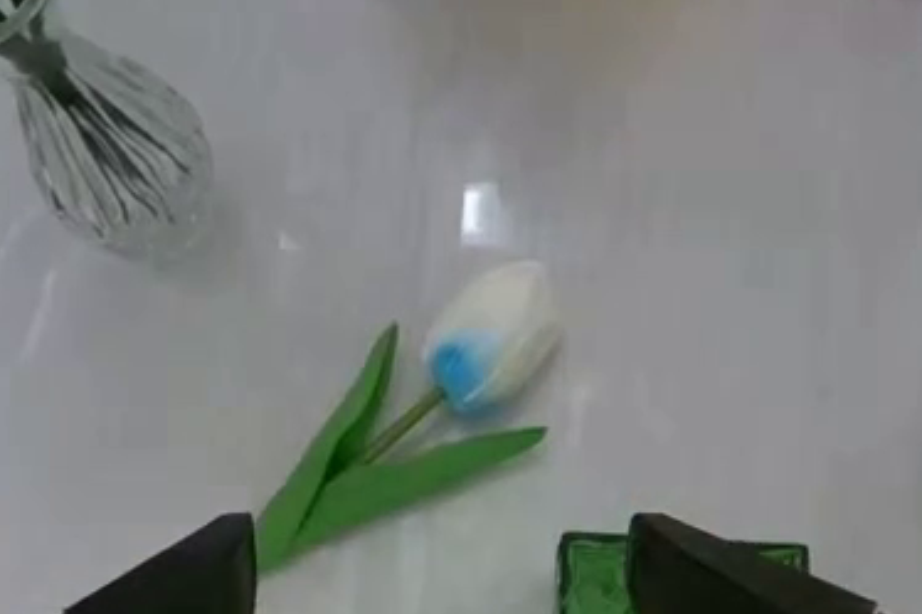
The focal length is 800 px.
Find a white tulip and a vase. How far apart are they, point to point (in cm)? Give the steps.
White tulip: pixel (494, 339), depth ≈ 23.8 cm
Vase: pixel (109, 124), depth ≈ 25.1 cm
Gap in the image plane ≈ 13.8 cm
Depth gap = 25.1 − 23.8 = 1.3 cm
Total distance = √(gap in the image plane² + depth gap²) = √(13.8² + 1.3²) = 13.9 cm
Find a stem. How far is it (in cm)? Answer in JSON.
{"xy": [427, 403], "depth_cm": 25.5}
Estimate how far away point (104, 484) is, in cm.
28.4
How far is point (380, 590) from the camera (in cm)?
25.2
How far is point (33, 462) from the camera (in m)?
0.293
